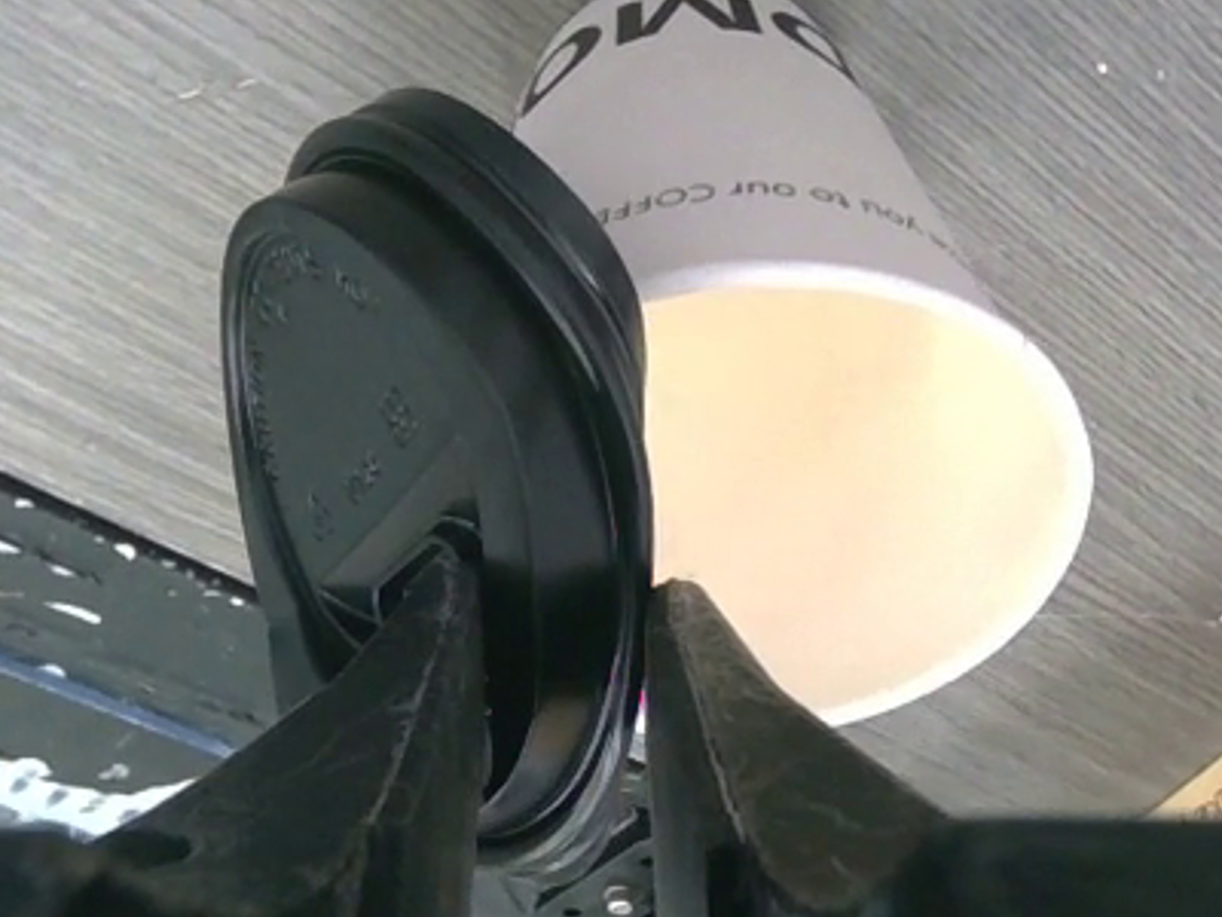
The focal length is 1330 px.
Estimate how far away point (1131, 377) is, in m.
0.301
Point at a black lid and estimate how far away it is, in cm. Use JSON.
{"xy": [432, 316], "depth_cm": 13.1}
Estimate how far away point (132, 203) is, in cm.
26.4
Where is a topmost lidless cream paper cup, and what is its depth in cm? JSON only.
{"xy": [899, 460], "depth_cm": 18.7}
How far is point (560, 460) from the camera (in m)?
0.130
